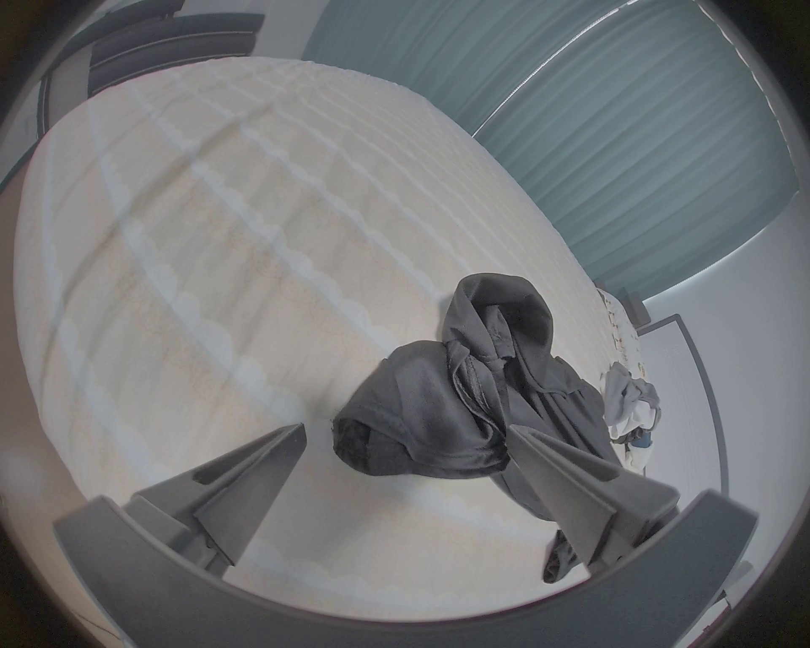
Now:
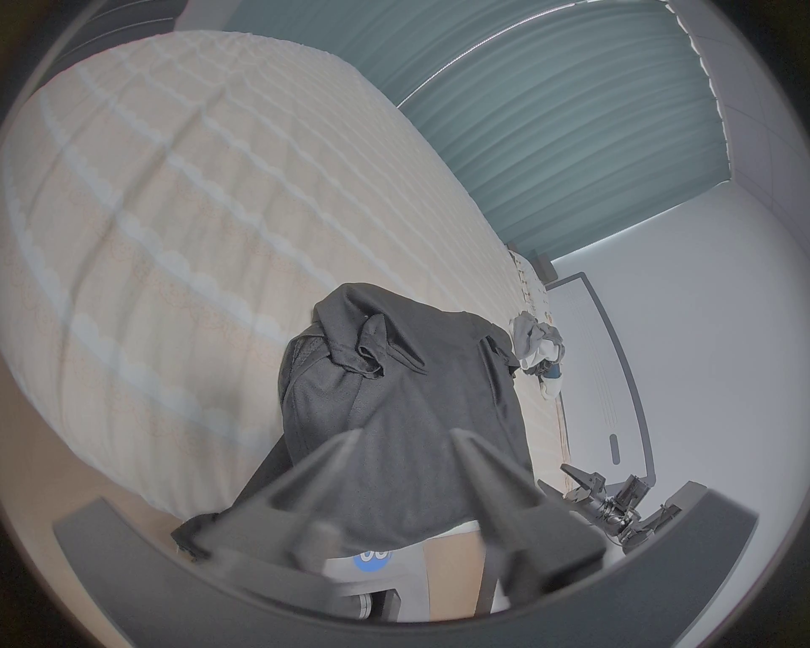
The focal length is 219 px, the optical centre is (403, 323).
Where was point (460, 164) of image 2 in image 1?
[542, 192]
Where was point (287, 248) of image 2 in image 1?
[308, 269]
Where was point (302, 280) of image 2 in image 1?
[320, 313]
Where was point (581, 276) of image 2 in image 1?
[676, 319]
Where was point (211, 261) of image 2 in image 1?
[204, 279]
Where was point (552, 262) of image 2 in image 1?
[644, 302]
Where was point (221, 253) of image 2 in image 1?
[218, 270]
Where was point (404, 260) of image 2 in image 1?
hidden
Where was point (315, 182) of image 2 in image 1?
[365, 194]
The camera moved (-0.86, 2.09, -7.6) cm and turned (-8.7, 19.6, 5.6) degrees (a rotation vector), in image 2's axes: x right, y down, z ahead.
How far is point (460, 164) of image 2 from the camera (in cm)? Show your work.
Match in image 1: (542, 192)
Lens distortion: too large to triangulate
Depth: about 129.6 cm
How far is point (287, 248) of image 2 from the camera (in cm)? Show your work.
Match in image 1: (308, 269)
Lens distortion: too large to triangulate
Depth: about 18.5 cm
